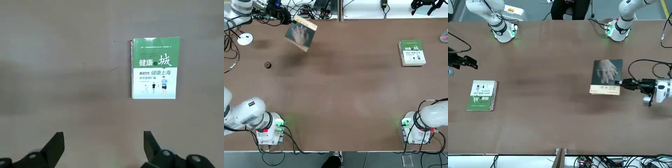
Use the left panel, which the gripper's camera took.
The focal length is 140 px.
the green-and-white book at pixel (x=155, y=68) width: 18 centimetres.
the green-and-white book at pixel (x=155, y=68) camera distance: 53 centimetres.
